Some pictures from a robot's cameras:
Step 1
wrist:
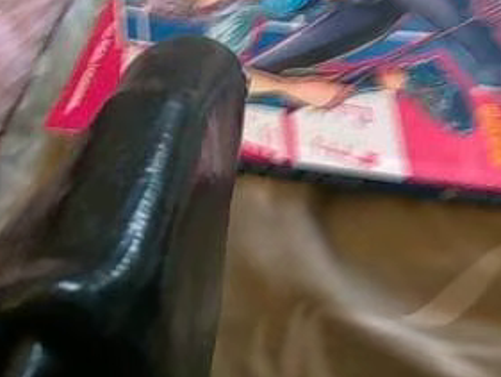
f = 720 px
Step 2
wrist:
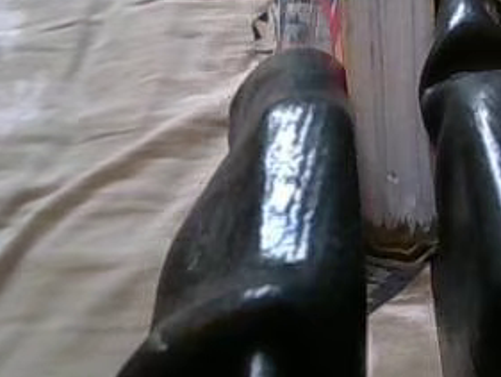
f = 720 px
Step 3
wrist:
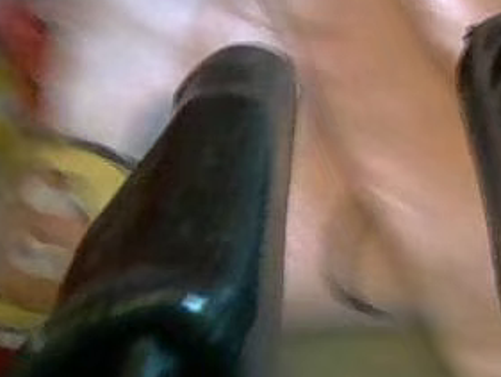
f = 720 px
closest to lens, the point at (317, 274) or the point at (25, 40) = point at (317, 274)
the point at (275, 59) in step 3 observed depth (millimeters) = 99
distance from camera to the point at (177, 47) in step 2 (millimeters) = 537
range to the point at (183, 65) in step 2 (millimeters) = 526
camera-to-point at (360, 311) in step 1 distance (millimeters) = 270
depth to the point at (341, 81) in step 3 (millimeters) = 226
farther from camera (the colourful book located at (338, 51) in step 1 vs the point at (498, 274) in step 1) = colourful book located at (338, 51) in step 1
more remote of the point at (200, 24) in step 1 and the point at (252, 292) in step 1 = point at (200, 24) in step 1
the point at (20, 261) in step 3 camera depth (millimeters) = 240
